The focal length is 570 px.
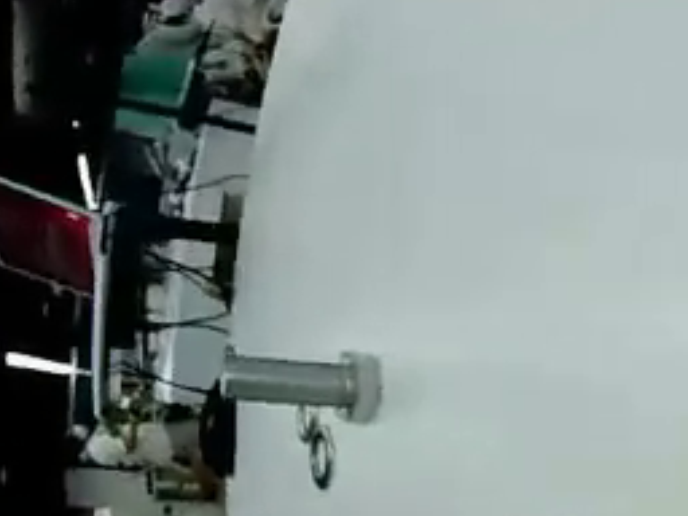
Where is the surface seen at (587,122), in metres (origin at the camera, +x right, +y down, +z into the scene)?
(0.067, -0.040, 0.148)

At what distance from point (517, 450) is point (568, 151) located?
8.9 centimetres

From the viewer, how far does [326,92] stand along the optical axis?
0.433 m

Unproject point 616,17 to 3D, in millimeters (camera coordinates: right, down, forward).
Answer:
(75, -74, 143)

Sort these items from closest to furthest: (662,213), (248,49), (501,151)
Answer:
(662,213) → (501,151) → (248,49)

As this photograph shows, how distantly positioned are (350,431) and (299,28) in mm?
506

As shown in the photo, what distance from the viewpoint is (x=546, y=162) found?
0.163 m

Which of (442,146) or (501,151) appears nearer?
(501,151)

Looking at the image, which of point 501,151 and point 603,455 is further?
point 501,151

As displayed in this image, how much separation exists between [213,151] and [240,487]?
1.793 metres

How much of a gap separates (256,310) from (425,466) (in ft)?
1.186

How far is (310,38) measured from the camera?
0.548 metres

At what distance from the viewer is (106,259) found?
679 mm

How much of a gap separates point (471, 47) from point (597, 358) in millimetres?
149

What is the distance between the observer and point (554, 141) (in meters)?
0.161

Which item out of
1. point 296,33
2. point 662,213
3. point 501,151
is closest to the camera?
point 662,213

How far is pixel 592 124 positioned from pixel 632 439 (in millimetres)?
87

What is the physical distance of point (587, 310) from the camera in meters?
0.136

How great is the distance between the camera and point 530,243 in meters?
0.165

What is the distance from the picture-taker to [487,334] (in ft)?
0.581

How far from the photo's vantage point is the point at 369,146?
31.5cm

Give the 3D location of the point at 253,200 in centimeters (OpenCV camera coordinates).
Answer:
(-10.6, -6.7, 65.6)
